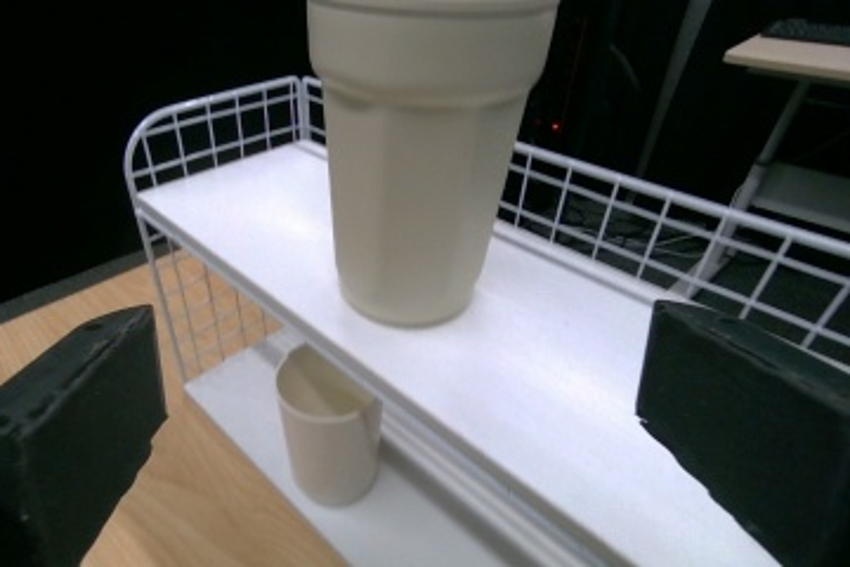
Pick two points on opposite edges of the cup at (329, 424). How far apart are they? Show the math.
Actual span ~ 6.1 cm
Opposite edges: (284, 430), (380, 418)
Span in the image = sqrt((380 - 284)**2 + (430 - 418)**2) = 97 px
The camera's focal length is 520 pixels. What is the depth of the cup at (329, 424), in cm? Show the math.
Distance = focal length * actual span / span in the image = 520 * 6.1 / 97 = 32.7 cm
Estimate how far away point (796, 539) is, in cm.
6.1
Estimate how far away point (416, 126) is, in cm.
17.9
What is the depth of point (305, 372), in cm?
35.4
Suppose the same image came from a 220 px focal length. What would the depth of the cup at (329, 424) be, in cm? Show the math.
Distance = focal length * actual span / span in the image = 220 * 6.1 / 97 = 13.8 cm
